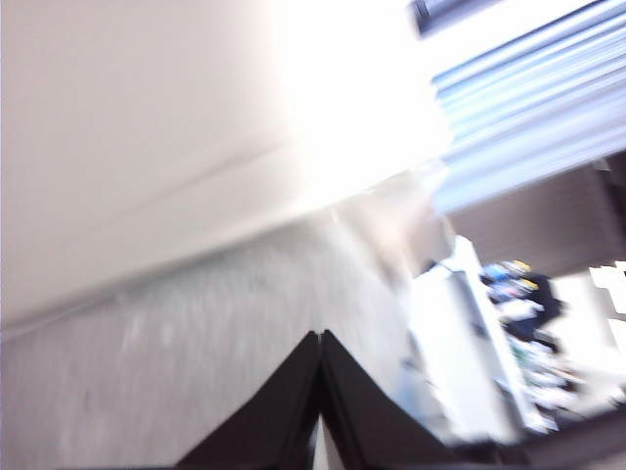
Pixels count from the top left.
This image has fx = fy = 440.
Estimate how far the spot at (13, 252) lies from the spot at (234, 416) in the physical scene. (Unit: mm) ~214 millimetres
Estimate the camera's range to the spot at (291, 359). (Unit: mm) 103 millimetres from the camera.
Is the spot at (23, 425) further away from the camera than the spot at (95, 387)? Nope.
Guess how far the spot at (13, 252) is from the lens. (Unit: mm) 236 millimetres, roughly.
63 millimetres: is the spot at (234, 416) farther than that from the camera? Yep.
What distance is there between the spot at (9, 262) and the spot at (96, 419), in mm? Straight line: 100 millimetres.
